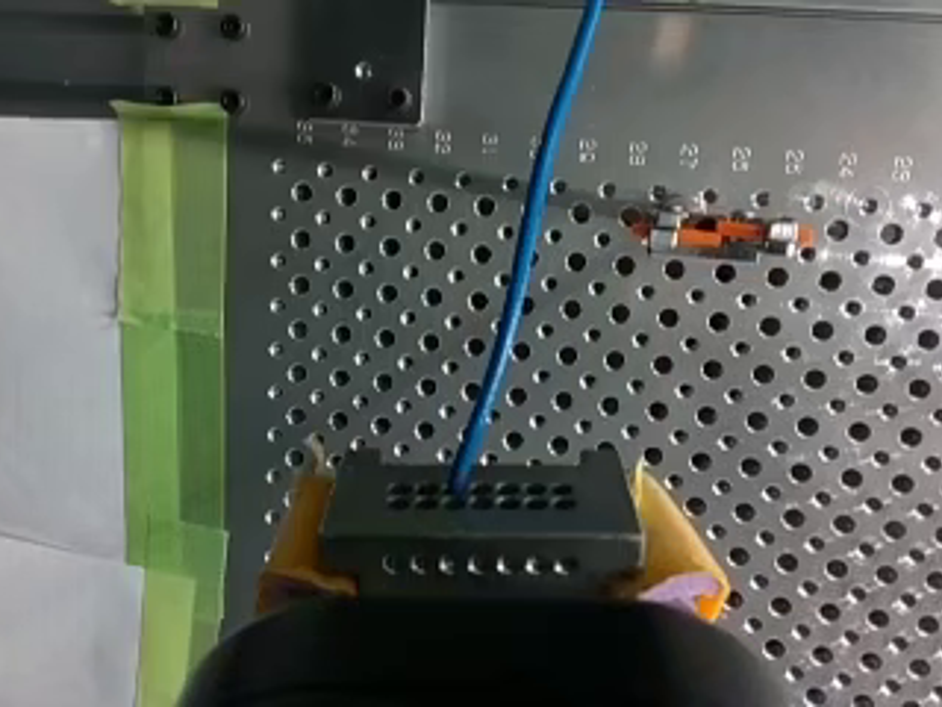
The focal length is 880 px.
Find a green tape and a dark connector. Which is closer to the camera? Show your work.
Green tape: at (172, 296), depth ≈ 40.1 cm
Dark connector: at (484, 531), depth ≈ 11.1 cm
Compare the depths: 11.1 < 40.1
Answer: dark connector
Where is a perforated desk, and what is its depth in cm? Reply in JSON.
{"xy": [872, 487], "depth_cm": 36.7}
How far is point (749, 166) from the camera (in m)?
0.35
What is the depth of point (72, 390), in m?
0.42
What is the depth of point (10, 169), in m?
0.40
